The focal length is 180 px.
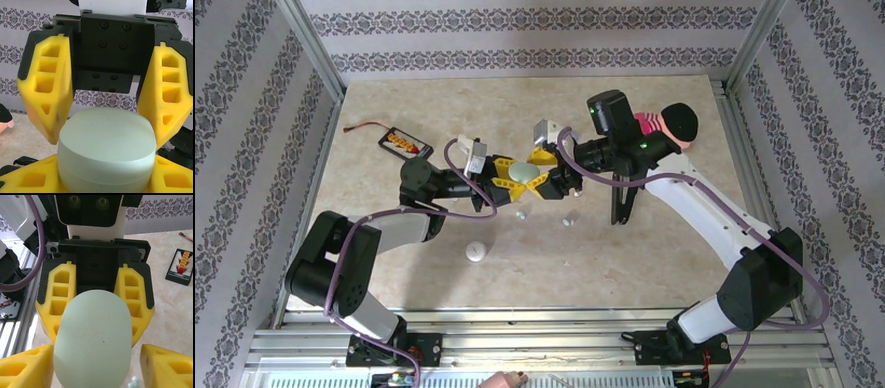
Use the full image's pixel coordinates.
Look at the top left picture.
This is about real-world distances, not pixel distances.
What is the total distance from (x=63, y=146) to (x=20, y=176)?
0.79 inches

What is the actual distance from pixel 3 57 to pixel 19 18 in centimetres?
16.7

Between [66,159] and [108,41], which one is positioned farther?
[108,41]

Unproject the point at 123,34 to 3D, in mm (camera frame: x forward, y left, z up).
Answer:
(130, -20, 46)

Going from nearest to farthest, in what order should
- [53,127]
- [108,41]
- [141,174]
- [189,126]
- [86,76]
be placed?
[141,174] → [53,127] → [108,41] → [86,76] → [189,126]

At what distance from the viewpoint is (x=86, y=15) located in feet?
0.418

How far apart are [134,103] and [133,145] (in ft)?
2.308

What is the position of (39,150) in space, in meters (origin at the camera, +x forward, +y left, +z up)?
(0.497, 0.158, -0.152)

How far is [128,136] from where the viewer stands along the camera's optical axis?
7.3cm

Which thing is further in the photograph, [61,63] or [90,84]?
[90,84]

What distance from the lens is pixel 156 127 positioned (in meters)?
0.091

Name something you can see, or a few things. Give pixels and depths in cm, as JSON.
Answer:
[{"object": "case", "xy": [106, 143], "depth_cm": 6.7}]

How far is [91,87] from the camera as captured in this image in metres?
0.166

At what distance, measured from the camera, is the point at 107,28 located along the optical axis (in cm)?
12.8

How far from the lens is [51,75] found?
0.333 ft

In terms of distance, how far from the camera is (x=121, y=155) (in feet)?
0.203

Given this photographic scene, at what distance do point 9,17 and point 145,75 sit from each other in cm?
69.4

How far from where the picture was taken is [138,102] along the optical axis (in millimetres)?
146
